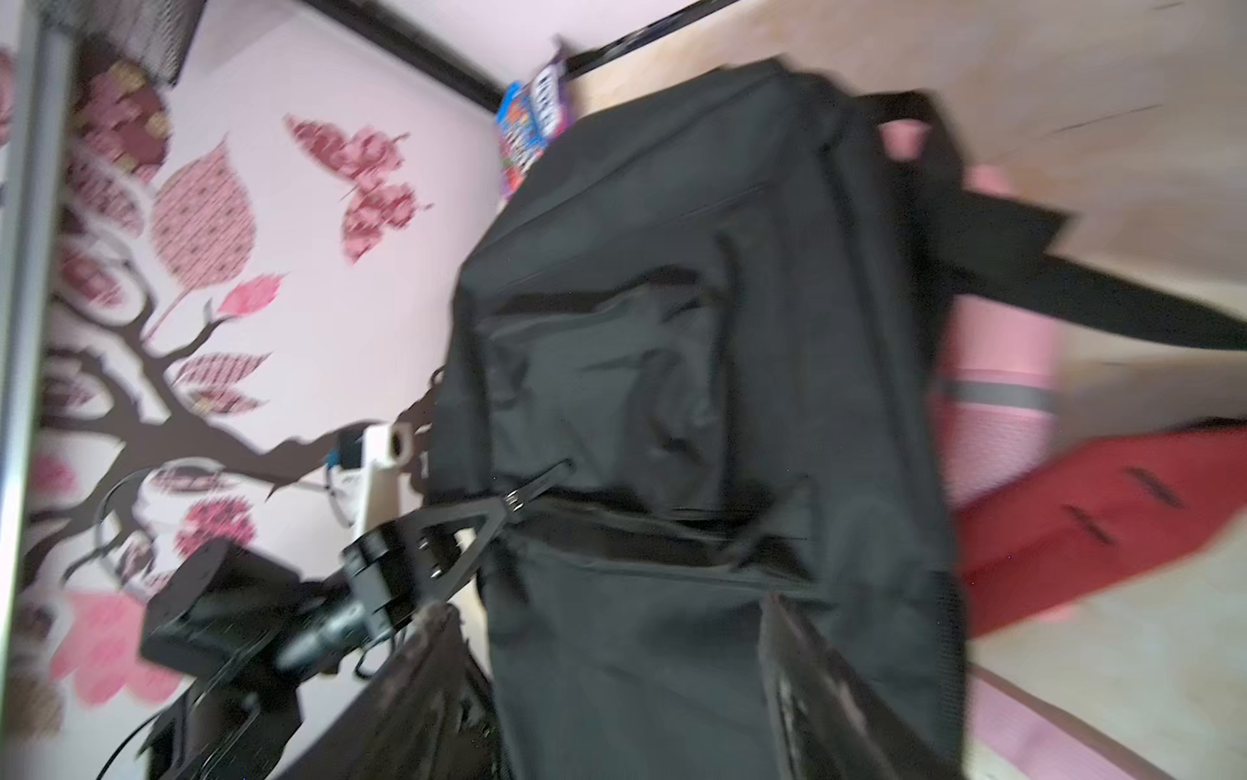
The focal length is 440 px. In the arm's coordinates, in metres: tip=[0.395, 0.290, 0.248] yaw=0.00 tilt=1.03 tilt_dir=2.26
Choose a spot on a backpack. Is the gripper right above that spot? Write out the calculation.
Backpack: pixel (716, 272)
Going straight down, the gripper lands at: (846, 574)
Offset right in the picture ≈ -0.039 m
Offset up in the picture ≈ 0.131 m
Picture right, in the arm's axes = (cos(yaw), sin(yaw)) = (cos(0.00), sin(0.00)) = (1.000, 0.000)
Picture up, in the arm's axes = (-sin(yaw), cos(yaw)) = (0.000, 1.000)
Move = offset right * picture right + offset up * picture up = -0.039 * (1.000, 0.000) + 0.131 * (0.000, 1.000) = (-0.039, 0.131) m
New position = tip + move = (0.395, 0.290) + (-0.039, 0.131) = (0.356, 0.421) m
Length of the move = sqrt((-0.039)^2 + 0.131^2) = 0.137 m
Lined up (within 0.02 m)? 0.137 >= 0.02, so no
